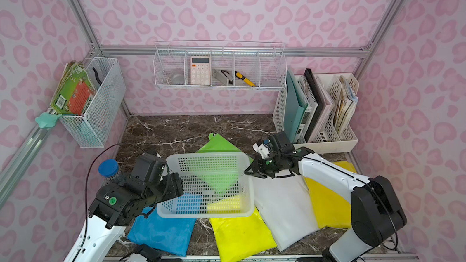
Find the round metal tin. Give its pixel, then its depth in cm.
(174, 79), 95.3 cm
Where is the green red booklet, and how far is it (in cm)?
(76, 88), 74.5 cm
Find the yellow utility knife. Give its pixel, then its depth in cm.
(237, 74), 100.7 cm
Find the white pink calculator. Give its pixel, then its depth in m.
(200, 68), 0.966 m
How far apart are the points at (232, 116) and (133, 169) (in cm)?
80.8
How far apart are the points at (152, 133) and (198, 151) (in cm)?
28.1
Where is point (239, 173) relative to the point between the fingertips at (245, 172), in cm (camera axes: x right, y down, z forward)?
-1.9, 2.0, 8.7
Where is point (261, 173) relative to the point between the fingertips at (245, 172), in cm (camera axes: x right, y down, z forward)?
4.6, -1.3, -8.8
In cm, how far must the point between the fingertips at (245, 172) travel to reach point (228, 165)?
10.5
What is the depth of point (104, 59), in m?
0.914
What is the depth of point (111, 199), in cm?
42.9
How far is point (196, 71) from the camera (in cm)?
97.1
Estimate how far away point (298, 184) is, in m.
0.923
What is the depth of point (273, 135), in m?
0.733
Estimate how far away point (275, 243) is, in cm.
78.4
